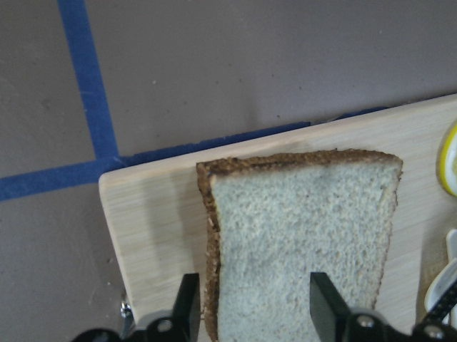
I'm teleoperating. How do I nudge the gripper in its own frame to get to the bread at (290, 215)? Reply in plain English.
Answer: To get to the bread: 17 mm right, 37 mm up and 2 mm forward.
